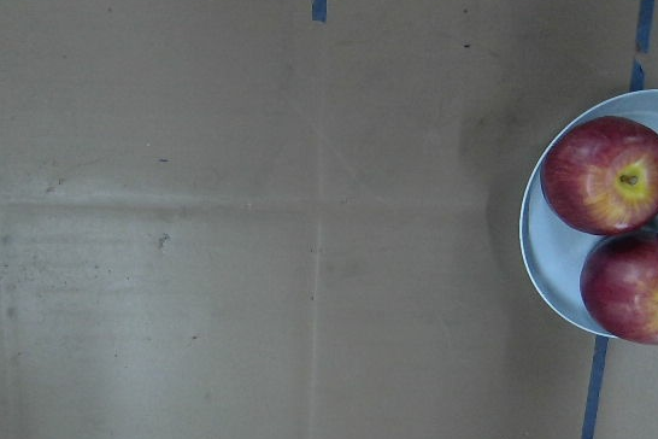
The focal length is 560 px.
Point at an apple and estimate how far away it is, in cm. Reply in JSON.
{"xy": [607, 171], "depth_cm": 35.5}
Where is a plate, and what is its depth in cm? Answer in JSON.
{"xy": [554, 250], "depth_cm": 42.8}
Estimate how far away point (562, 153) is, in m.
0.37
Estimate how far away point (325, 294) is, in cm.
44.7
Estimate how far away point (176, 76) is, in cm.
41.7
